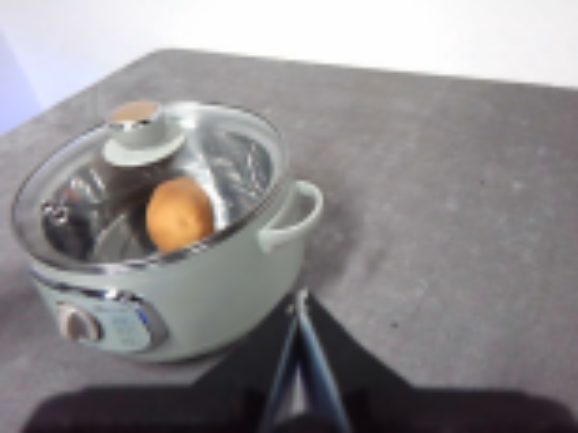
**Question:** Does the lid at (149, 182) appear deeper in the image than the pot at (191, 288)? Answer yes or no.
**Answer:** Yes

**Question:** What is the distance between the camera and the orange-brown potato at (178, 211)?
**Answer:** It's 15.6 inches away.

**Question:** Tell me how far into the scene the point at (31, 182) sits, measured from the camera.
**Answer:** 15.4 inches.

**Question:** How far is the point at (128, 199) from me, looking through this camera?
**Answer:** Maybe 18.1 inches.

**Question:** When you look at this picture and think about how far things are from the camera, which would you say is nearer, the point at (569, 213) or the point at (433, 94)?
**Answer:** It looks like the point at (569, 213) is nearer.

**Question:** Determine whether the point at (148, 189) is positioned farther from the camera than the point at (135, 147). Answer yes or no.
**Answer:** Yes

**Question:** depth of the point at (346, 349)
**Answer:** It's 3.6 inches away.

